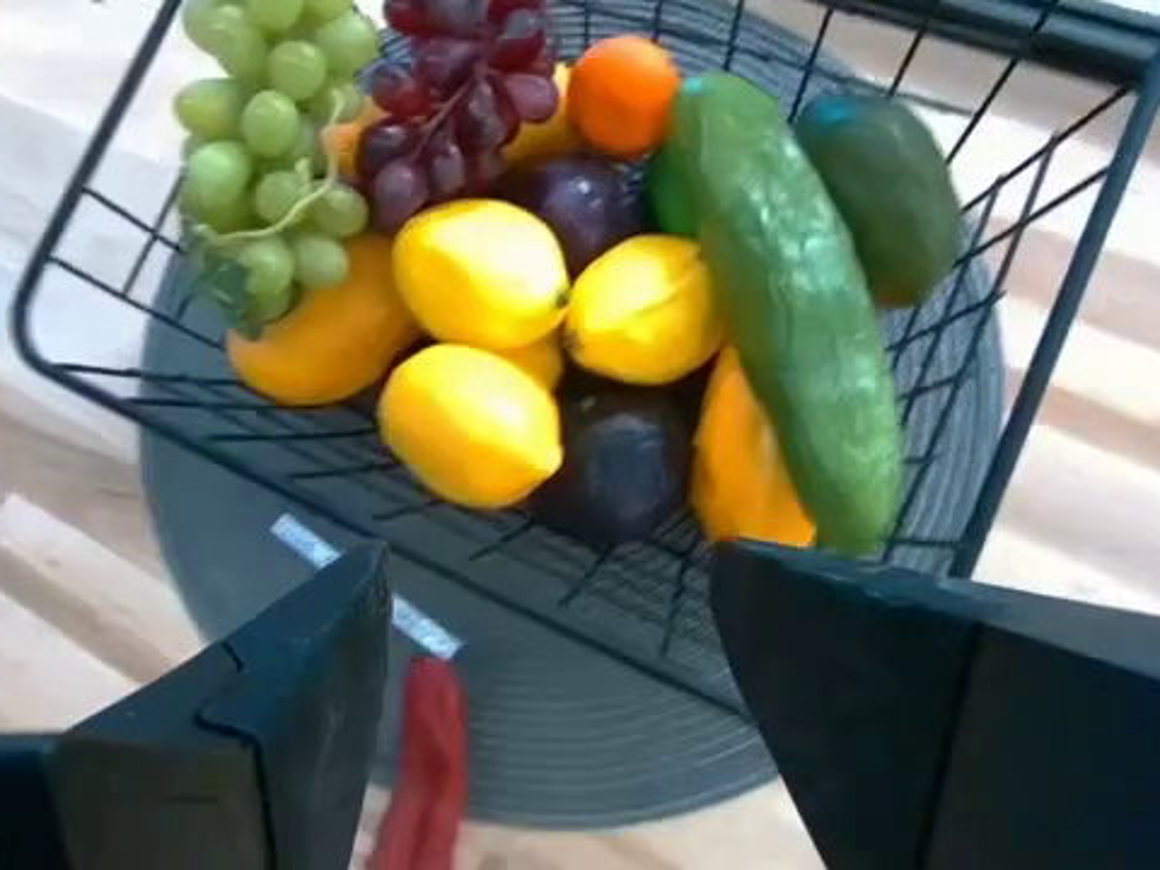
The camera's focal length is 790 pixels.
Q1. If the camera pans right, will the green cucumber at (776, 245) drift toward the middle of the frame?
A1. yes

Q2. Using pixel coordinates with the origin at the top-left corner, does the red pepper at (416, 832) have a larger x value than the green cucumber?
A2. no

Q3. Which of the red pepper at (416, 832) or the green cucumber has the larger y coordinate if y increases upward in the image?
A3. the green cucumber

